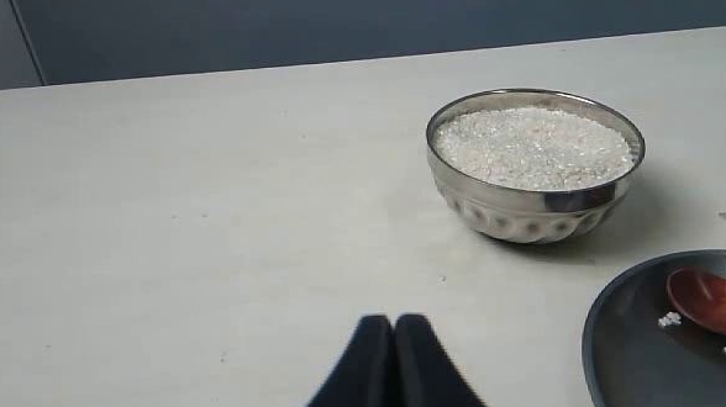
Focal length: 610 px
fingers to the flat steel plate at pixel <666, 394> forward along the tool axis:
15 centimetres
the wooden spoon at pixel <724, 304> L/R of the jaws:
right
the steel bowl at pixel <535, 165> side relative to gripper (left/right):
right
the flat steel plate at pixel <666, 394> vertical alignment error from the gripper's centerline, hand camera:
down by 13 centimetres
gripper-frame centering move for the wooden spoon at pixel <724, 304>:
right by 19 centimetres, then down by 10 centimetres
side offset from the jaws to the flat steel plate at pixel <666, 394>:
right by 14 centimetres
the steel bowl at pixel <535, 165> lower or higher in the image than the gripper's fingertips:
higher
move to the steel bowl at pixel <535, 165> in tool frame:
right by 9 centimetres, then down by 4 centimetres, then forward by 26 centimetres
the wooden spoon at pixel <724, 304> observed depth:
34 centimetres
